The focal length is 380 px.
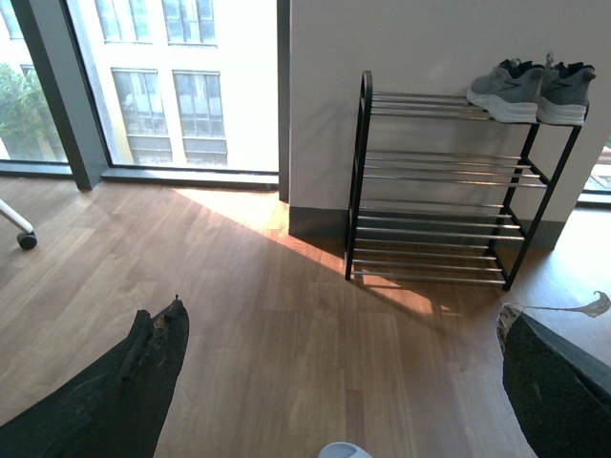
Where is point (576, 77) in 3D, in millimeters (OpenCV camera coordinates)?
(500, -289, 696)

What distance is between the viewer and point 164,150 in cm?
164.2

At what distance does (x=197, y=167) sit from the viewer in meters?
1.667

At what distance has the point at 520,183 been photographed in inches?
41.07

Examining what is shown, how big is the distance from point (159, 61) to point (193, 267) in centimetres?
87.4

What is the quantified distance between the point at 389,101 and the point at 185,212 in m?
0.798

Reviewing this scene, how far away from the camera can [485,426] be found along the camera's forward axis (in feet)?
2.342

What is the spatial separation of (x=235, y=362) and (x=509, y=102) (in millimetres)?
798

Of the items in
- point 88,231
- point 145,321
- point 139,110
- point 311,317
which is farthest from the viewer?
point 139,110

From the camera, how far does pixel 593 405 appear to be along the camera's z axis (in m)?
0.070

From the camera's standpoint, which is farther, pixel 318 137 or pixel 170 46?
pixel 170 46

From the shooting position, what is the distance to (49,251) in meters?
1.175

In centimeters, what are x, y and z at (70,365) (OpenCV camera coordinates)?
(-51.5, 28.8, 82.7)

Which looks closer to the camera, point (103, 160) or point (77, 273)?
point (77, 273)

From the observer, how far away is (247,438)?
2.262ft

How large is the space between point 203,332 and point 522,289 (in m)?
0.826

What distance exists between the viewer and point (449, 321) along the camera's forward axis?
2.989ft

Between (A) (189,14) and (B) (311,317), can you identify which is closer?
(B) (311,317)

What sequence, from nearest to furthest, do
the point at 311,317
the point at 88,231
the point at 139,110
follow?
the point at 311,317, the point at 88,231, the point at 139,110

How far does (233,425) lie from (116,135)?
1.359 metres

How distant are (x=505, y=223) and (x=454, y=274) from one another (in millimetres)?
310

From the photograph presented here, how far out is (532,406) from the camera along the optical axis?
0.084 meters

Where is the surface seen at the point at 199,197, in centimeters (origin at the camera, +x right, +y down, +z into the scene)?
(-41.0, -14.5, 147.4)
